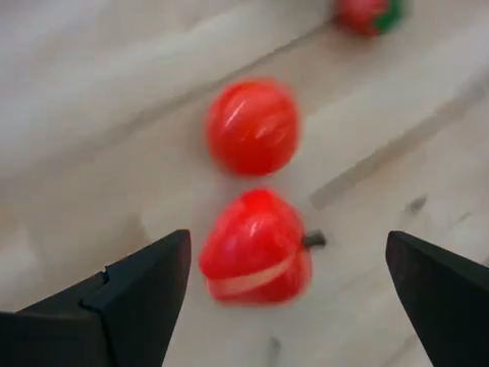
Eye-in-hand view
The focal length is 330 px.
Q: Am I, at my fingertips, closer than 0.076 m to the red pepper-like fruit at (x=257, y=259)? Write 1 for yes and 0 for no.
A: 1
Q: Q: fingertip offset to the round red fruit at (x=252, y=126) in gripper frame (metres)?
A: left 0.015 m / up 0.027 m / forward 0.070 m
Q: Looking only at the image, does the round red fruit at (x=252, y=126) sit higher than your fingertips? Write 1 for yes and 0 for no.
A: 1
